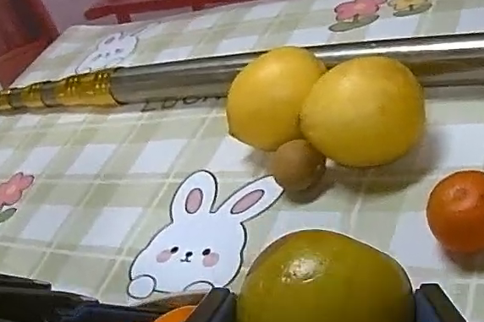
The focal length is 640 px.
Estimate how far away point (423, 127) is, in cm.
31.1
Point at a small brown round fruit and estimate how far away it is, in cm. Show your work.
Location: (294, 162)
Edge pixels: (278, 147), (315, 184)
Apparent size = sqrt((315 - 278)^2 + (184 - 147)^2) = 52 px
Physical size ≈ 2.7 cm
Distance = focal length * physical size / apparent size = 640 * 2.7 / 52 = 33.2 cm
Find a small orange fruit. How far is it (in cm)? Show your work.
Location: (469, 204)
Edge pixels: (468, 171), (468, 253)
Apparent size = 253 - 171 = 82 px
Physical size ≈ 3.4 cm
Distance = focal length * physical size / apparent size = 640 * 3.4 / 82 = 26.5 cm
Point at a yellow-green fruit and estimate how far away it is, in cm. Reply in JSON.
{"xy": [322, 303], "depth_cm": 12.6}
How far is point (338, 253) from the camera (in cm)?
13.3
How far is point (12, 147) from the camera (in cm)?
50.5
